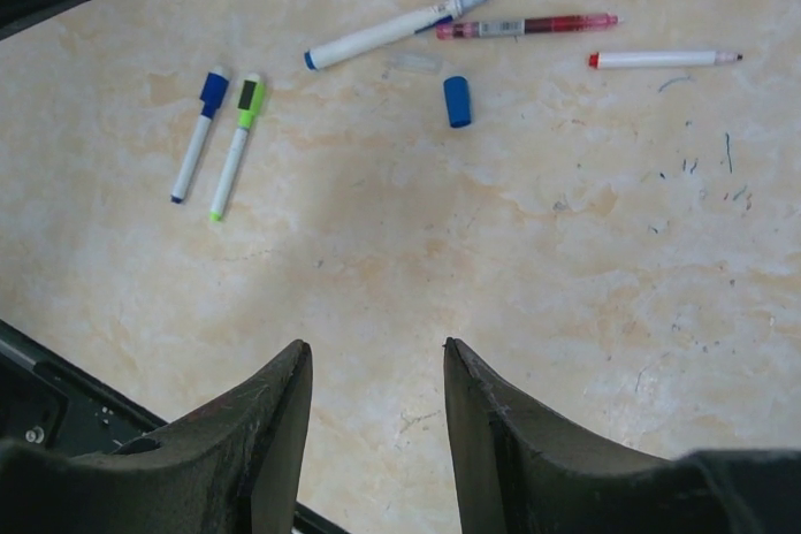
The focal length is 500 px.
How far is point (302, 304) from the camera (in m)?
0.366
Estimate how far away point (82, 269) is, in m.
0.419
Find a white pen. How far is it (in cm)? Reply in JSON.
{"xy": [253, 89], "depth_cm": 37.1}
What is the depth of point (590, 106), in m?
0.321
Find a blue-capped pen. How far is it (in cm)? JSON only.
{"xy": [216, 83], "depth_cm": 37.9}
